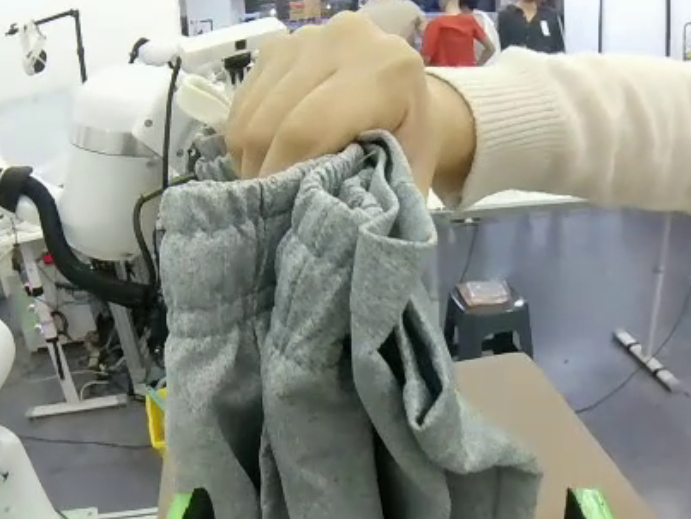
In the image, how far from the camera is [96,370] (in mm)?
2672

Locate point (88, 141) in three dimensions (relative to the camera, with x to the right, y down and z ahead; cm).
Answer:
(-21.8, -10.4, 49.5)

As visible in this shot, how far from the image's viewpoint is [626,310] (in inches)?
113.10

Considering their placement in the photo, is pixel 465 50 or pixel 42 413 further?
pixel 465 50

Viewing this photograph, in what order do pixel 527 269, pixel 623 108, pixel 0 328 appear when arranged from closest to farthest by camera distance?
pixel 623 108 → pixel 0 328 → pixel 527 269

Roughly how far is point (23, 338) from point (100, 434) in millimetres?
1192

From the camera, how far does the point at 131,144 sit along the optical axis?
1.579 ft

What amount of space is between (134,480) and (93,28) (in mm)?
2871

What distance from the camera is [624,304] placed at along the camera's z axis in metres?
2.95

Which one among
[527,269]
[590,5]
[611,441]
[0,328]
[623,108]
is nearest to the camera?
[623,108]

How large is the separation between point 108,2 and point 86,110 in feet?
12.10

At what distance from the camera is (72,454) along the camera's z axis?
7.271 feet

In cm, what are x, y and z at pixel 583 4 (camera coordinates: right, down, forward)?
(237.8, -270.2, 574.8)

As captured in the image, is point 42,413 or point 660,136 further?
point 42,413

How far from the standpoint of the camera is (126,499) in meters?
1.97

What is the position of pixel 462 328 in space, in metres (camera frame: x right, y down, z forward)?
(0.412, 0.241, 2.168)

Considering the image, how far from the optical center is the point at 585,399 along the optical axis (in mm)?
2246

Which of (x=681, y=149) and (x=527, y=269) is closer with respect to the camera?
(x=681, y=149)

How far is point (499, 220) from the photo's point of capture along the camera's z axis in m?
4.28

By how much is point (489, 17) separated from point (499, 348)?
123.41 inches

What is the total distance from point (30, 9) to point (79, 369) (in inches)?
94.19

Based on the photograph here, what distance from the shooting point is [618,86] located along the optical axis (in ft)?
1.07

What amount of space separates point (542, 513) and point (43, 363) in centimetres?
287.3
